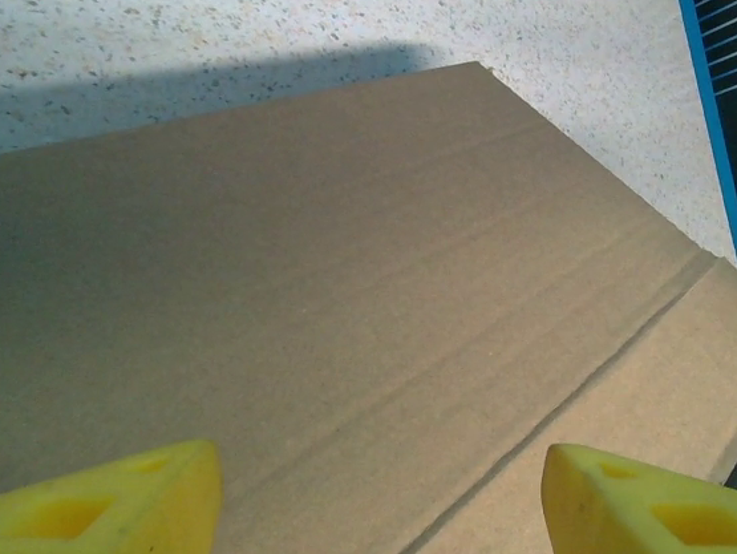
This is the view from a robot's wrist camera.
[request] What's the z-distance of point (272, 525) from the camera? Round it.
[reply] about 0.12 meters
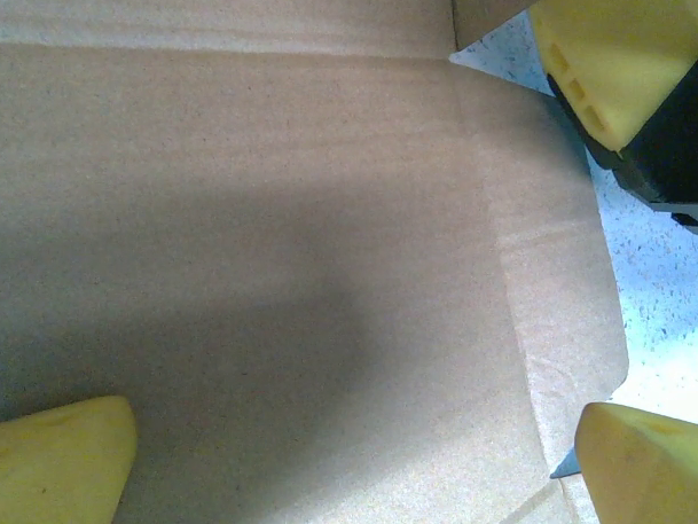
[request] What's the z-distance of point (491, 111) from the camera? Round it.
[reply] about 0.17 meters
